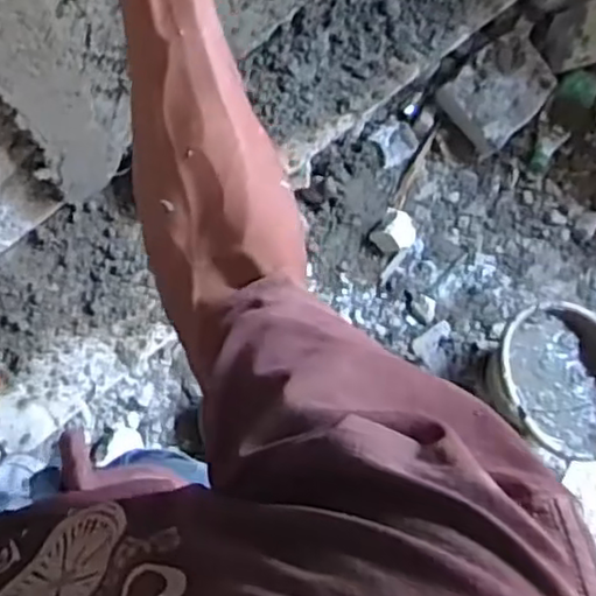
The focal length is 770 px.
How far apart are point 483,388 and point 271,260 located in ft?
4.048

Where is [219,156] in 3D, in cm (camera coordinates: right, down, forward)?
(-4.2, -7.6, 40.8)

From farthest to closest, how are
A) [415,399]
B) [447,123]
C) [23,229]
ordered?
[447,123] > [23,229] > [415,399]

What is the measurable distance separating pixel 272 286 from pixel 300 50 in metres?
1.092

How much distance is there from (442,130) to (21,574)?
133.5 cm

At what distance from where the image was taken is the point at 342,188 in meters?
1.540

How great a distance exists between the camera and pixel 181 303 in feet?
1.401

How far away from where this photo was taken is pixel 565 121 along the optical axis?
1.620m

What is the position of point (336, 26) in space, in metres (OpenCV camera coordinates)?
(0.073, -0.511, 1.412)

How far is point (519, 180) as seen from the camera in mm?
1627

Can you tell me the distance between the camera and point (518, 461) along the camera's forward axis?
0.300m

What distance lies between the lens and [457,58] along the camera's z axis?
1577 millimetres

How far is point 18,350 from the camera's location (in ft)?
4.677

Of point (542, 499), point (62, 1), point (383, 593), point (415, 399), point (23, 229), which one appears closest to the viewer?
point (383, 593)

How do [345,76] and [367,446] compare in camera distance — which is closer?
[367,446]

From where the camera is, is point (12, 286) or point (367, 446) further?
point (12, 286)

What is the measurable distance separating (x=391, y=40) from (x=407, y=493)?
128.4cm

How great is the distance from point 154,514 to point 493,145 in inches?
51.54

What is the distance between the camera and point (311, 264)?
1.572 metres

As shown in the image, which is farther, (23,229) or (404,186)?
(404,186)

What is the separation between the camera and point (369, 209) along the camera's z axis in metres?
1.555

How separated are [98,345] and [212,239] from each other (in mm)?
1074

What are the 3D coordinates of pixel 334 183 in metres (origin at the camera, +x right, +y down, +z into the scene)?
(0.071, -0.230, 1.535)
